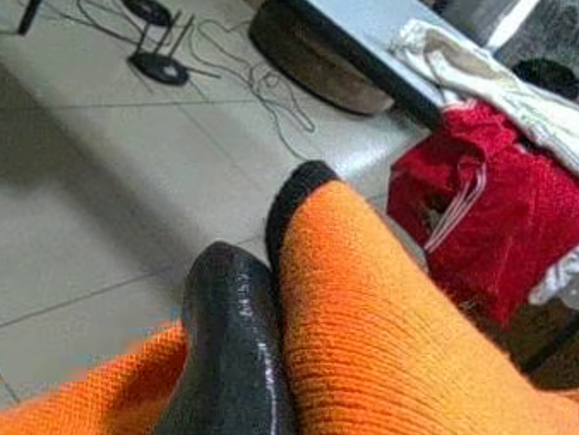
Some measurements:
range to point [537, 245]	0.83 meters
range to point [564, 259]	0.83 meters
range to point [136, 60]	1.85 meters
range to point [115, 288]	1.24 meters
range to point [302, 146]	2.09 meters
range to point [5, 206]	1.22 meters
